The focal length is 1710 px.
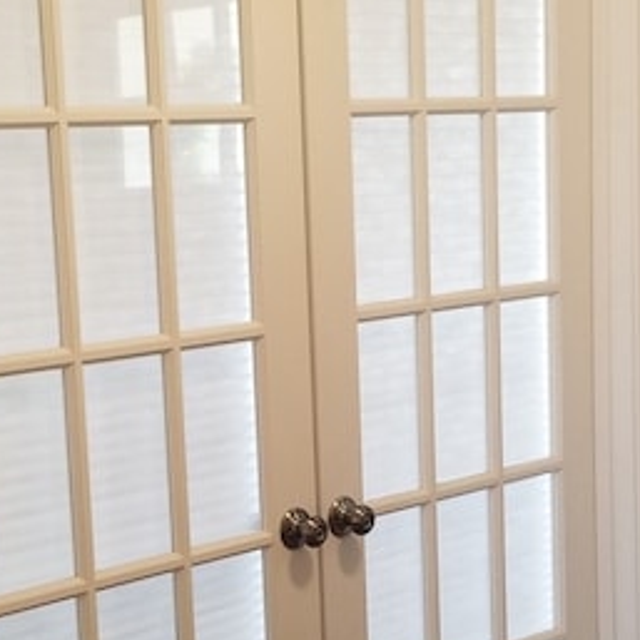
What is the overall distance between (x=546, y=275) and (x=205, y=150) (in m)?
0.82

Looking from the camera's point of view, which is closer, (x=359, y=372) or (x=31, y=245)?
(x=31, y=245)

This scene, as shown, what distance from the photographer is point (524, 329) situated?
3.05 m

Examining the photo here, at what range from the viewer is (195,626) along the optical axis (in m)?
2.54

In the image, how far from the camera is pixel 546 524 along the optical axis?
312cm

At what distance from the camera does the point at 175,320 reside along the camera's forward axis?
8.09 feet

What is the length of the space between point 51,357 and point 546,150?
112cm

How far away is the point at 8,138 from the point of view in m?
2.28

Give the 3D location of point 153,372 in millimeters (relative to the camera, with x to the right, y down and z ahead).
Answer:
(-241, 76, 2463)

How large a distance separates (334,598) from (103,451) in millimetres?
526

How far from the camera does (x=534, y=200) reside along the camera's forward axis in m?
3.06

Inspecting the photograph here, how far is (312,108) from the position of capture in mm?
2631

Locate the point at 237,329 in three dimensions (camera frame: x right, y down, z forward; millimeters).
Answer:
(-123, 15, 2546)

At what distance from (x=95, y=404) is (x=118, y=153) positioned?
35 centimetres

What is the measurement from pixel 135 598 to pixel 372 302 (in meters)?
0.64

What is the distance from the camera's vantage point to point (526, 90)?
303 centimetres

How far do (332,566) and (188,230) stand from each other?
0.60 m

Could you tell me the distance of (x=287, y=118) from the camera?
2.60 m

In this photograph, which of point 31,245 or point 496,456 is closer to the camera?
point 31,245

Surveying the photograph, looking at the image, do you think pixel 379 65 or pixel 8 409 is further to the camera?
pixel 379 65

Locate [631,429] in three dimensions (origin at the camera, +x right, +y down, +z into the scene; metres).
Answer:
(0.57, 0.20, 3.13)
